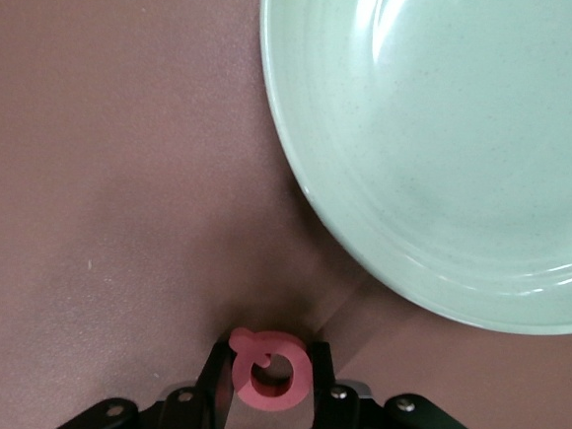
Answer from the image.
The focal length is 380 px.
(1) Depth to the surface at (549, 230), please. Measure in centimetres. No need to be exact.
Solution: 15 centimetres
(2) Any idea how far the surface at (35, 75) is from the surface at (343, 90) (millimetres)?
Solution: 110 millimetres
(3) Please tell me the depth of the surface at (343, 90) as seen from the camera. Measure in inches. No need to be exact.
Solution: 5 inches
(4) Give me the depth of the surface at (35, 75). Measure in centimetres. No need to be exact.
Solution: 14 centimetres
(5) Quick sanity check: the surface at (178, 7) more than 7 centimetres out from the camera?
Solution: yes
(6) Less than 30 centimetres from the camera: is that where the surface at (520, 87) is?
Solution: yes
